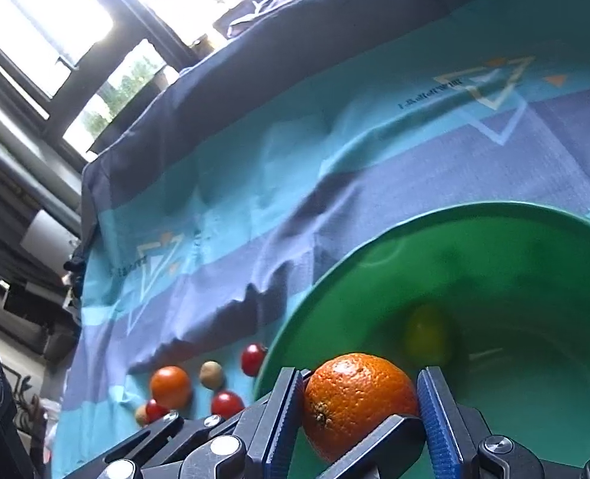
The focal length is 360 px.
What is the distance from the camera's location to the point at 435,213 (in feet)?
0.62

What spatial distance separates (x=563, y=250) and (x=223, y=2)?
4.571 feet

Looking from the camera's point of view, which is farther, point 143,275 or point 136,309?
point 143,275

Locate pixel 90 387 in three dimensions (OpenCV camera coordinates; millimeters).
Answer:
(-357, 230, 510)

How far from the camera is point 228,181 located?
57.9 cm

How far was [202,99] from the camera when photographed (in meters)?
0.60

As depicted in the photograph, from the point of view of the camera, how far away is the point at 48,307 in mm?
1293

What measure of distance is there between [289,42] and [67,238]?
1127 mm

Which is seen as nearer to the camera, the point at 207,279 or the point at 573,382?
the point at 573,382

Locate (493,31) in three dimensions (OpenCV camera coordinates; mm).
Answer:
(252, -299, 389)

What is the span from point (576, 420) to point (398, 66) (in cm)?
49.0

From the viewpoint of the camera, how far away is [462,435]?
0.233ft

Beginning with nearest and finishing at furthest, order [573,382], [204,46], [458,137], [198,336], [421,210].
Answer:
[573,382] → [421,210] → [458,137] → [198,336] → [204,46]

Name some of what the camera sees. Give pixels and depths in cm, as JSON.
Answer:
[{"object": "orange", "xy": [359, 406], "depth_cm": 9.7}]

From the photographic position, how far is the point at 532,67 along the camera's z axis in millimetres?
338

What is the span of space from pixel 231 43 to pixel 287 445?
63.7cm

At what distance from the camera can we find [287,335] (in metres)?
0.20

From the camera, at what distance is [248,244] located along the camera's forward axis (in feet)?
1.50
